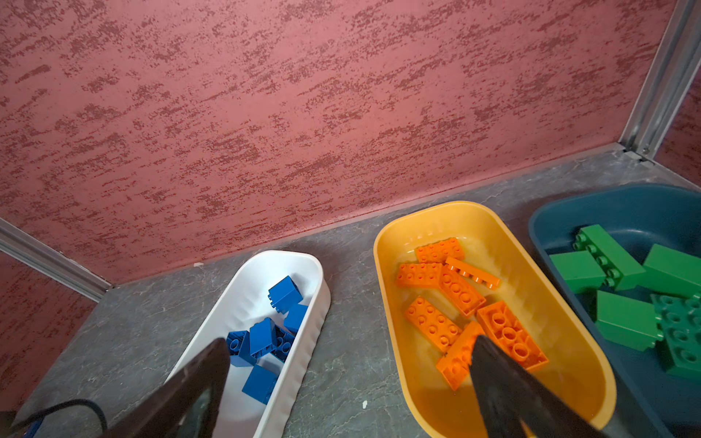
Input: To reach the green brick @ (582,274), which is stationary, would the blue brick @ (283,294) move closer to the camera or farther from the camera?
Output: closer
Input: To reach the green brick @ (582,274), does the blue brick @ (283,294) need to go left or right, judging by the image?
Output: right
